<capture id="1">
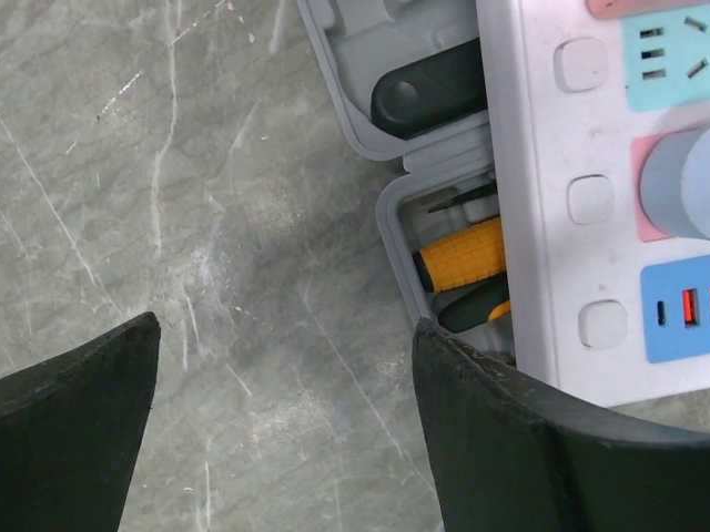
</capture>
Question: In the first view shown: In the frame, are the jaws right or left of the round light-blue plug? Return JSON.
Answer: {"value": "left"}

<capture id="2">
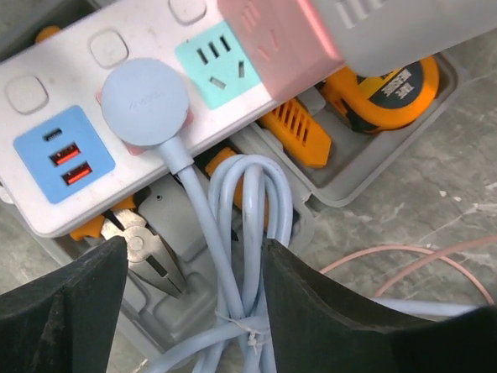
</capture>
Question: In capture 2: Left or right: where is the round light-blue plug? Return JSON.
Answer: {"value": "left"}

